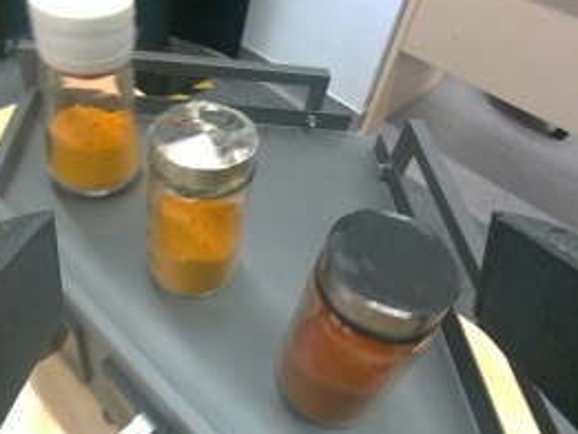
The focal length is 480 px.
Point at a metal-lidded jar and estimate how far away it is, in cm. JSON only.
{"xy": [200, 200], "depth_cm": 25.0}
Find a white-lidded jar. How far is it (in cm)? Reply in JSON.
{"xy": [83, 85], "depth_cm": 28.8}
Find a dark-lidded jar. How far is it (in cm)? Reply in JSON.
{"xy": [366, 317], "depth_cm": 19.4}
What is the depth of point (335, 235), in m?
0.215
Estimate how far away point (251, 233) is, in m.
0.345
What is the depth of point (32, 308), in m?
0.084
